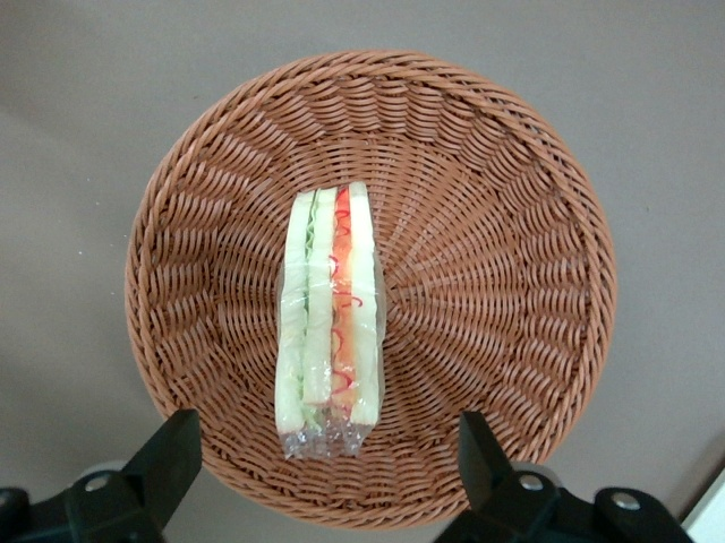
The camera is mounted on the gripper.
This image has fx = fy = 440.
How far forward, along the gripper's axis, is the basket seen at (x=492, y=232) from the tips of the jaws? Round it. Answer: 14 centimeters or so.
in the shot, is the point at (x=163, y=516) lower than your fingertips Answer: Yes.
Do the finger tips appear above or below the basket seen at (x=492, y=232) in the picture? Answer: The finger tips appear below the basket seen at (x=492, y=232) in the picture.
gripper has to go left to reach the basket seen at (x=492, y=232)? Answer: No.
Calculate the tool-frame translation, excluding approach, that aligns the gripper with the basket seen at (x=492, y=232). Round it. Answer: Go 10 centimeters right and 6 centimeters up.
